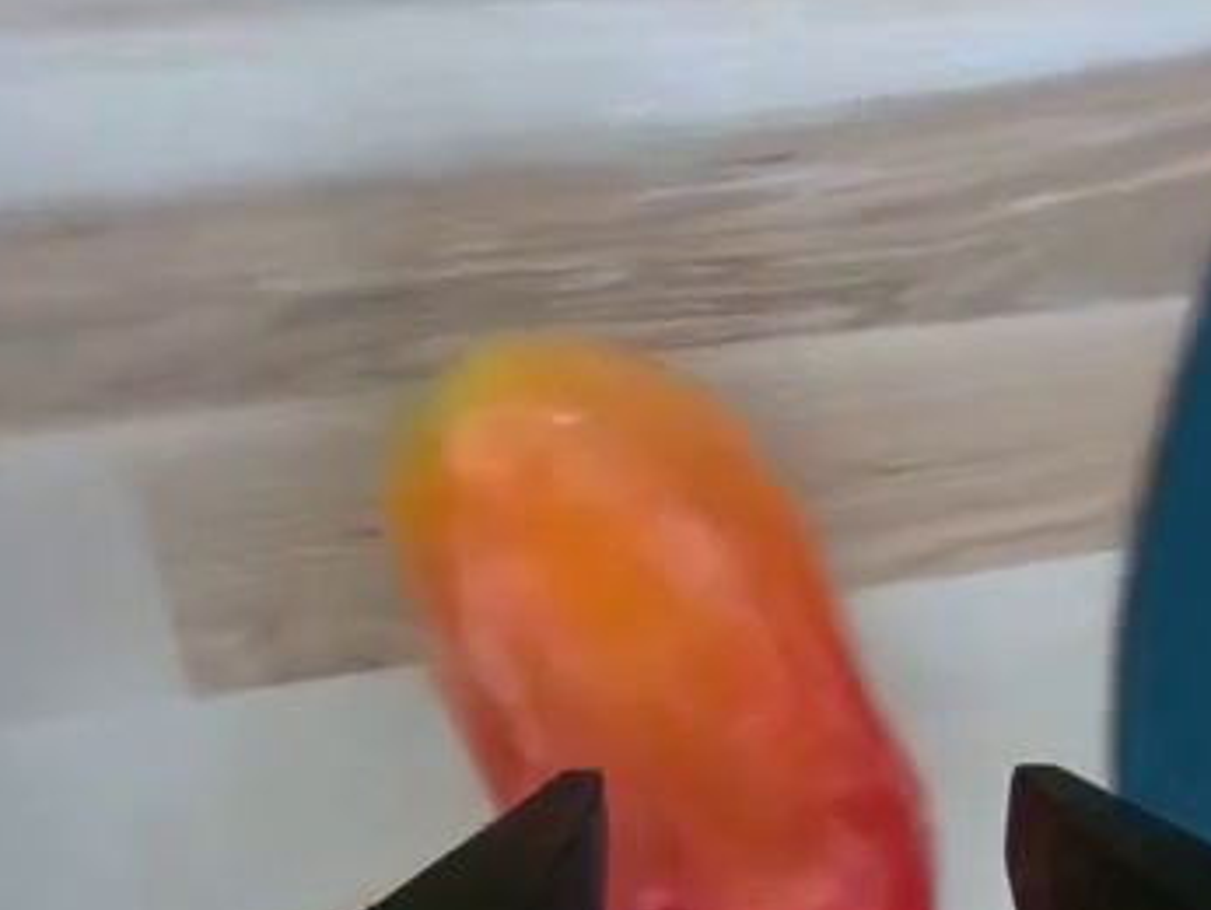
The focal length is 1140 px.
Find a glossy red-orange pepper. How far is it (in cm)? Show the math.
Location: (642, 659)
Opposite edges: (488, 780), (842, 628)
Size in pixels = sqrt((842 - 488)^2 + (780 - 628)^2) = 385 px
Actual size: about 5.2 cm
Distance = focal length * actual size / size in pixels = 1140 * 5.2 / 385 = 15.4 cm
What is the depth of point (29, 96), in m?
0.145
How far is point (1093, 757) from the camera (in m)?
0.221
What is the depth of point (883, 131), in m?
0.170
